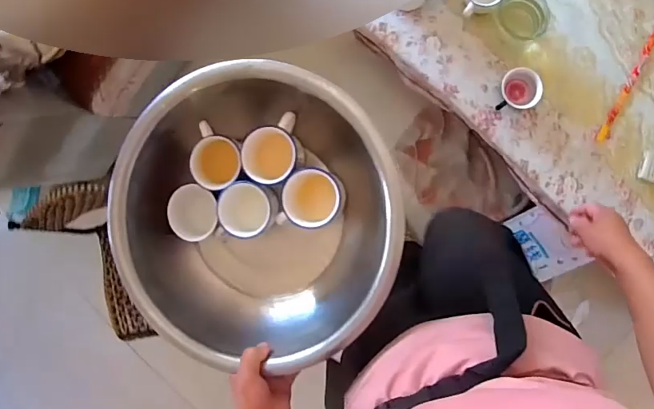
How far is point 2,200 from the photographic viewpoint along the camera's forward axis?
4.714 ft

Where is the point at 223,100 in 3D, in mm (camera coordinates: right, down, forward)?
(-150, -144, 676)

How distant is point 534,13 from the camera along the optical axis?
739 mm

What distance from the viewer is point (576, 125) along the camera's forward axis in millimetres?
807

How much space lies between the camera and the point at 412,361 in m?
0.45

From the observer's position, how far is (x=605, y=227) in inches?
21.64

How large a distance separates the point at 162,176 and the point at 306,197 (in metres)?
0.19

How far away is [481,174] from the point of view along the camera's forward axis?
1.32 meters

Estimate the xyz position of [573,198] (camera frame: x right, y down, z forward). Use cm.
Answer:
(44.7, -0.9, 81.8)

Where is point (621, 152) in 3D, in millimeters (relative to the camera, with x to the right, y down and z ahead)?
(546, -96, 796)

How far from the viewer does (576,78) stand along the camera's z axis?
2.621ft

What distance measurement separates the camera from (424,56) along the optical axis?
0.84 m

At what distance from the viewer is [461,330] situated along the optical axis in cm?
46.6
